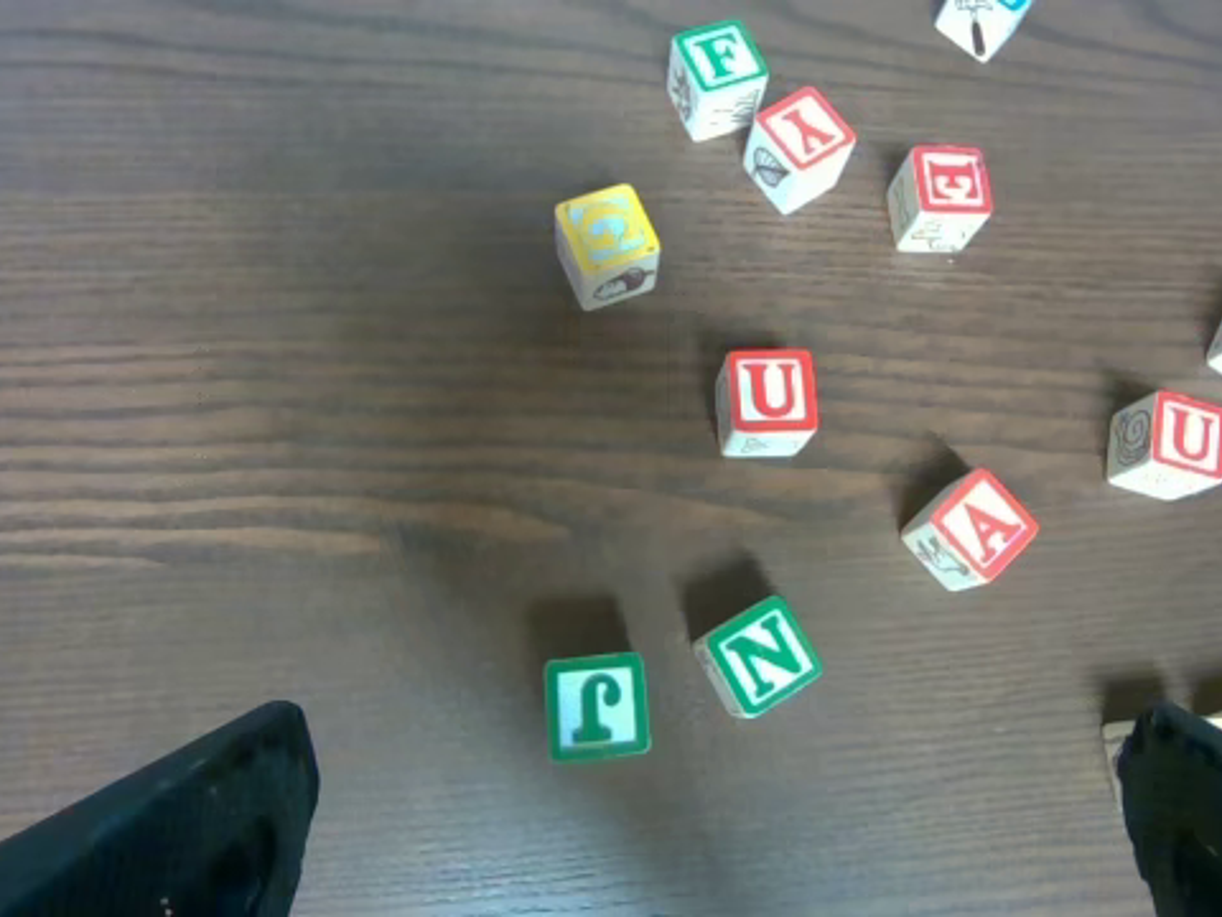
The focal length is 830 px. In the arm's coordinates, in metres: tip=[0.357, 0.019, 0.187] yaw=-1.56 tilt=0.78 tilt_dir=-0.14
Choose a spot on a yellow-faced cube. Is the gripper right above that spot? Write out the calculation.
Yellow-faced cube: at (607, 230)
Spot straight below the gripper: (626, 738)
Error right in the image ≈ -0.014 m
Error up in the image ≈ 0.171 m
Image right, in the arm's axes = (cos(yaw), sin(yaw)) = (cos(-1.56), sin(-1.56)) = (0.011, -1.000)
Image up, in the arm's axes = (-sin(yaw), cos(yaw)) = (1.000, 0.011)
Move = error right * image right + error up * image up = -0.014 * (0.011, -1.000) + 0.171 * (1.000, 0.011) = (0.171, 0.016) m
Goal = tip + move = (0.357, 0.019) + (0.171, 0.016) = (0.528, 0.035) m
Distance to move = sqrt(0.171^2 + 0.016^2) = 0.172 m
Lined up (within 0.02 m)? 0.172 >= 0.02, so no
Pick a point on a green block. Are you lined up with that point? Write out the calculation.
Green block: at (594, 683)
Spot straight below the gripper: (626, 738)
Error right in the image ≈ -0.011 m
Error up in the image ≈ 0.015 m
Image right, in the arm's axes = (cos(yaw), sin(yaw)) = (cos(-1.56), sin(-1.56)) = (0.011, -1.000)
Image up, in the arm's axes = (-sin(yaw), cos(yaw)) = (1.000, 0.011)
Move = error right * image right + error up * image up = -0.011 * (0.011, -1.000) + 0.015 * (1.000, 0.011) = (0.015, 0.011) m
Goal = tip + move = (0.357, 0.019) + (0.015, 0.011) = (0.372, 0.030) m
Distance to move = sqrt(0.015^2 + 0.011^2) = 0.019 m
Lined up (within 0.02 m)? 0.019 < 0.02, so yes
